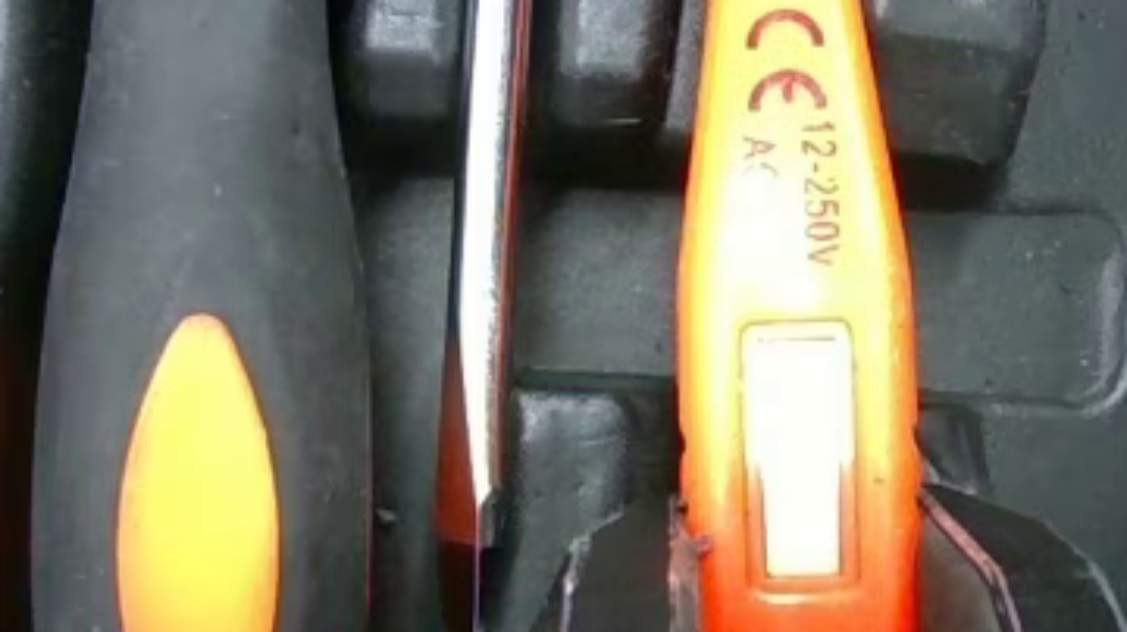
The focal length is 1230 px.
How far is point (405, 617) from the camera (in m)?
0.11
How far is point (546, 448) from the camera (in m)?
0.11
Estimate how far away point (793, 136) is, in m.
0.09
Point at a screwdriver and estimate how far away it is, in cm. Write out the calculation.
Location: (205, 336)
Edges: (45, 323), (364, 323)
Apparent size = 364 − 45 = 319 px
Actual size ≈ 2.4 cm
Depth = focal length × actual size ÷ apparent size = 1230 × 2.4 ÷ 319 = 9.3 cm
